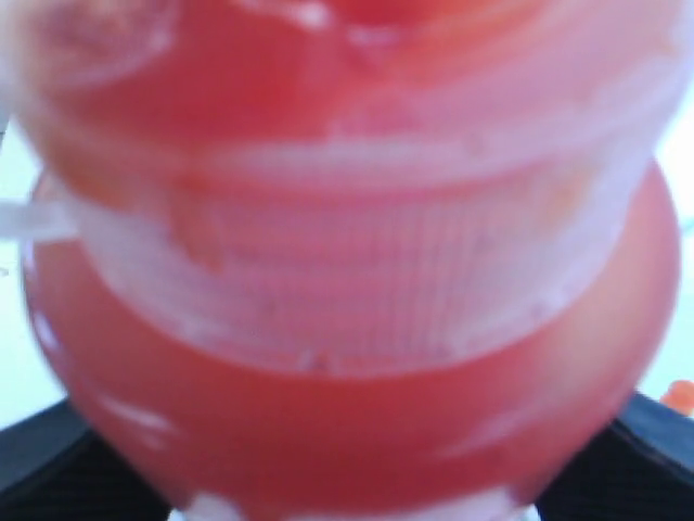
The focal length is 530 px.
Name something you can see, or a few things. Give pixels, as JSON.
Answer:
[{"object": "bottle", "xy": [347, 262]}]

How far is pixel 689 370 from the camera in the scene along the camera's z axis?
0.779ft

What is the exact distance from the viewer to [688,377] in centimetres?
23.5

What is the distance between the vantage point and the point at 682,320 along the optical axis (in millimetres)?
255

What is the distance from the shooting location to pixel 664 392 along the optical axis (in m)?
0.232
